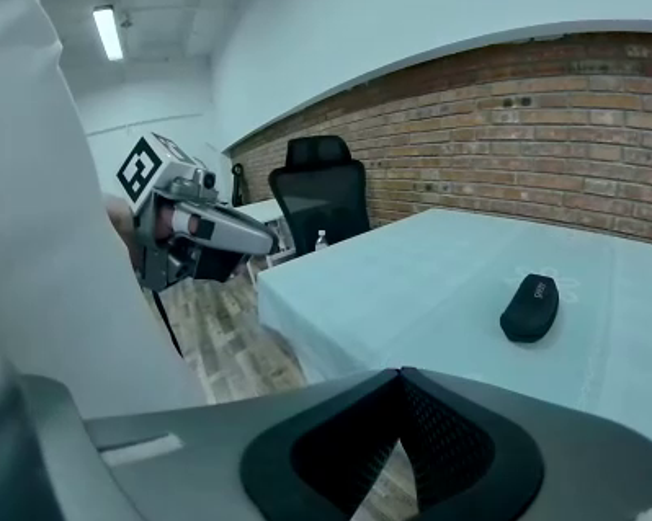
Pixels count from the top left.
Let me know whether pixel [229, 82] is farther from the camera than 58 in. yep
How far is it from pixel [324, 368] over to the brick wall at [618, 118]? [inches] about 40.1 in
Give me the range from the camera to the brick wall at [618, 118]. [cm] about 31.1 cm
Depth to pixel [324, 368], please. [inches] about 18.0 in
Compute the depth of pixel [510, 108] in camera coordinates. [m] about 0.599 m
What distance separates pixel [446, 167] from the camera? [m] about 0.915 m
